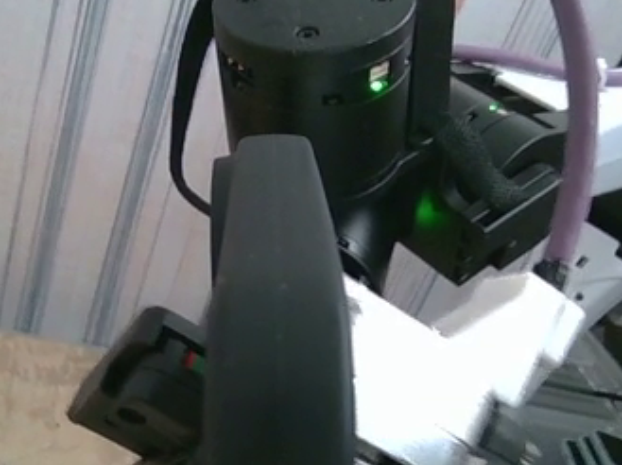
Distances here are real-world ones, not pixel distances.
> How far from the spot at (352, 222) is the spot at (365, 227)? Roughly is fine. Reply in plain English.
The spot at (365, 227) and the spot at (352, 222) are 7 mm apart.
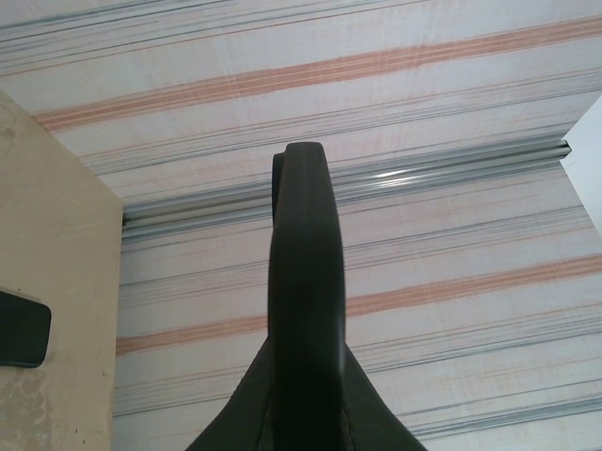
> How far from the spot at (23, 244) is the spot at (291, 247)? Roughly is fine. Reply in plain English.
The spot at (291, 247) and the spot at (23, 244) are 517 mm apart.
